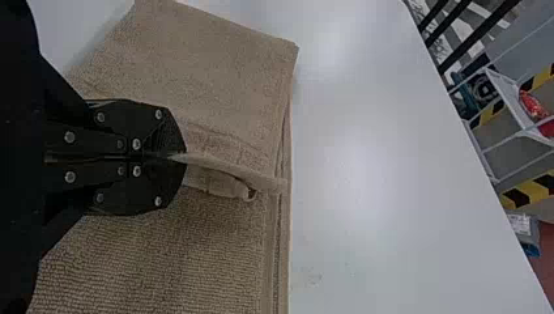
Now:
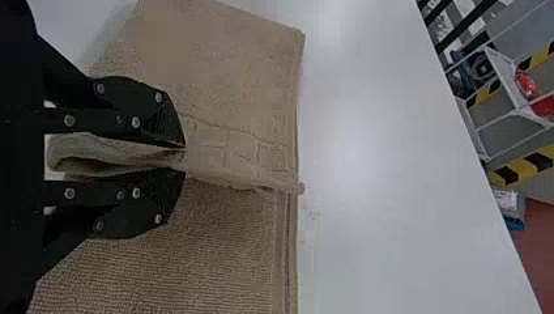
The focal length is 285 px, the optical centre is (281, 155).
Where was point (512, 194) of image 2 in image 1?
[524, 218]
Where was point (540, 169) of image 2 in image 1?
[551, 192]
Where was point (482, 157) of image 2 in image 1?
[491, 179]
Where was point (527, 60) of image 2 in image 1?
[529, 81]
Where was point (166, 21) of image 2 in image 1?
[149, 53]
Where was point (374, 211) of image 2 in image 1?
[383, 265]
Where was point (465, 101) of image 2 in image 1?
[469, 122]
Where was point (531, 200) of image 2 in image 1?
[545, 224]
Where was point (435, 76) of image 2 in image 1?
[442, 103]
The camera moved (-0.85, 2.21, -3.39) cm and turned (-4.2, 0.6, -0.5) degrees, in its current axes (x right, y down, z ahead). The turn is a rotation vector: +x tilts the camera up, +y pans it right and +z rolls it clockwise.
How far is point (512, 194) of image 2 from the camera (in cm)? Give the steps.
Same point in image 1: (524, 218)
Lens distortion: small
Corrected for the turn = (524, 218) rotated by (4.2, -0.6, 0.5) degrees = (515, 198)
Disparity in y = 198 − 194 = 4 px, too small to triangulate
Estimated depth ≈ 169.6 cm
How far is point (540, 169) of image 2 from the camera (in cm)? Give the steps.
Same point in image 1: (551, 192)
Lens distortion: small
Corrected for the turn = (551, 192) rotated by (4.2, -0.6, 0.5) degrees = (543, 173)
Disparity in y = 173 − 169 = 4 px, too small to triangulate
Estimated depth ≈ 172.6 cm
